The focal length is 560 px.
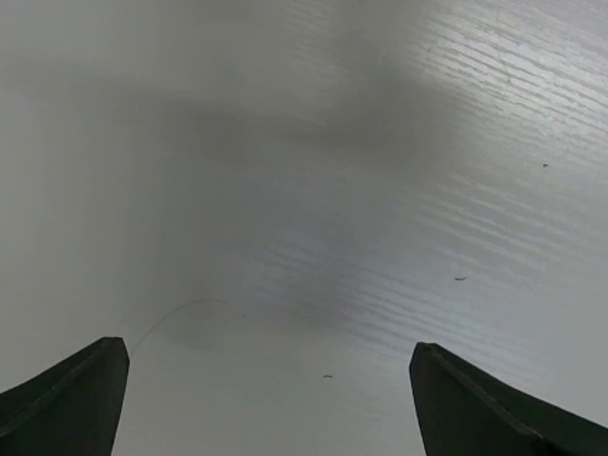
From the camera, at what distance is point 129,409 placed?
0.813ft

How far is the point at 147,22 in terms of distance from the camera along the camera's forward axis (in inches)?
7.56

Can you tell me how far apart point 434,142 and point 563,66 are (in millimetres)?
44

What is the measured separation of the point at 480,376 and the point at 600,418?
139 mm

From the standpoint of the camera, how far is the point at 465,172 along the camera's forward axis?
196 mm

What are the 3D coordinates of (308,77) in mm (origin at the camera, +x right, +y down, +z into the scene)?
(1, -50, 192)

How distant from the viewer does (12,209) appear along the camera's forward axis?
0.222 m

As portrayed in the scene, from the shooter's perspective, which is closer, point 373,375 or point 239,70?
point 239,70

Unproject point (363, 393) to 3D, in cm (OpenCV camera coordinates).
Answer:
(2.4, 6.9, 23.0)

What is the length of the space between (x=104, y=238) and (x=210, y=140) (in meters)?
0.060

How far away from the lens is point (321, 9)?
0.185m

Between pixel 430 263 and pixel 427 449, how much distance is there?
8.7cm

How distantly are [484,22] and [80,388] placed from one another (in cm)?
15.6

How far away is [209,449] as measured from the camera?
0.820 feet

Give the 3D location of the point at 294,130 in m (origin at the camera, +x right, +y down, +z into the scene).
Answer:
(-0.003, -0.033, 0.198)

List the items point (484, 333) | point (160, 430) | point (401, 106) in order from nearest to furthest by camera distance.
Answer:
point (401, 106) < point (484, 333) < point (160, 430)

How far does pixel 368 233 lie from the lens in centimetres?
20.7

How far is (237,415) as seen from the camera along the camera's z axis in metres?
0.241

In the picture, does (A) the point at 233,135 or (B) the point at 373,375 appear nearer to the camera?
(A) the point at 233,135

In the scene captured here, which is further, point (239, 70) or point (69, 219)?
point (69, 219)

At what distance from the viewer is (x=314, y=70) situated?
0.191 m

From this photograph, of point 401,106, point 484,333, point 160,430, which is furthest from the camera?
point 160,430

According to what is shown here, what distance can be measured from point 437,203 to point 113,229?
0.123 metres
